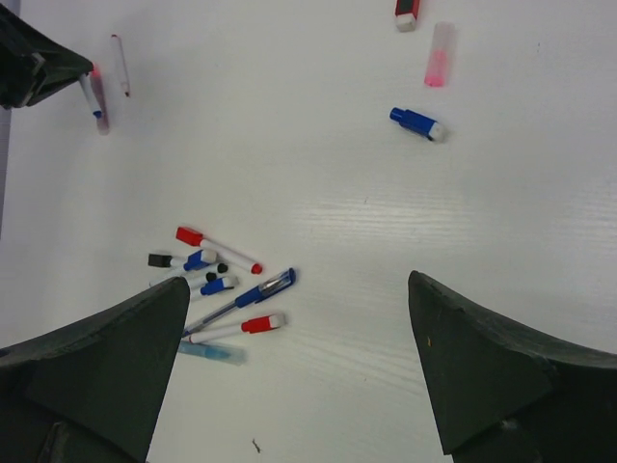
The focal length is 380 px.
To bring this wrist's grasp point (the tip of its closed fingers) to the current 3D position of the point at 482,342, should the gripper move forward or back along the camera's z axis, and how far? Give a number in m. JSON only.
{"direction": "back", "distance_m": 0.065}

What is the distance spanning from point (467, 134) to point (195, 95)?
27.2 centimetres

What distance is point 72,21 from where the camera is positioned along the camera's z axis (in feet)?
1.745

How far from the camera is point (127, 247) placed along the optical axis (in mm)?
431

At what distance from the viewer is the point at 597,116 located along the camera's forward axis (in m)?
0.210

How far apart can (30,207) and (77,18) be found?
28.1cm

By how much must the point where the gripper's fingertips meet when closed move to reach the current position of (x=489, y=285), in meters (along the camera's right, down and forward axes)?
(0.116, 0.012, 0.085)

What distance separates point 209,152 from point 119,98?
0.183m

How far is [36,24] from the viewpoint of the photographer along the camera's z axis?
59.4cm

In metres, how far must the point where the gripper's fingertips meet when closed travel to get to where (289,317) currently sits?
0.169

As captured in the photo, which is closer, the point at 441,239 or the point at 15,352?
the point at 15,352

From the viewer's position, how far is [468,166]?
0.245m

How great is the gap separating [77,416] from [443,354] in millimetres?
92

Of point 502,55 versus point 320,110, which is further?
point 320,110

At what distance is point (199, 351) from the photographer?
0.351m

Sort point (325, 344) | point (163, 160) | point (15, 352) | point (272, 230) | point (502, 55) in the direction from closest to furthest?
point (15, 352)
point (502, 55)
point (325, 344)
point (272, 230)
point (163, 160)

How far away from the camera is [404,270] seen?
263 millimetres

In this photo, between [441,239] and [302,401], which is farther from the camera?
[302,401]

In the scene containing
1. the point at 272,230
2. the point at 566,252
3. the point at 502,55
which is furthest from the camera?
the point at 272,230

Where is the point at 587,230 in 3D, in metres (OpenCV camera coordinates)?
(0.154, -0.002, 0.209)

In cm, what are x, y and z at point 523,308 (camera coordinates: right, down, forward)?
(12.6, 4.4, 22.4)

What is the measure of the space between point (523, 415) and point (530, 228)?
185 millimetres

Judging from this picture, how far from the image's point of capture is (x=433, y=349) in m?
0.119

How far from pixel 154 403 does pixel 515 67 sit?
0.860 feet

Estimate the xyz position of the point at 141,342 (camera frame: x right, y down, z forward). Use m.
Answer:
(-0.048, 0.031, 0.108)

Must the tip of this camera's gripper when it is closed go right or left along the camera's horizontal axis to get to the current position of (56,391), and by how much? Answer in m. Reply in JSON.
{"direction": "left", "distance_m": 0.044}

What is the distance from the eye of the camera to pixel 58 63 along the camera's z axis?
1.283ft
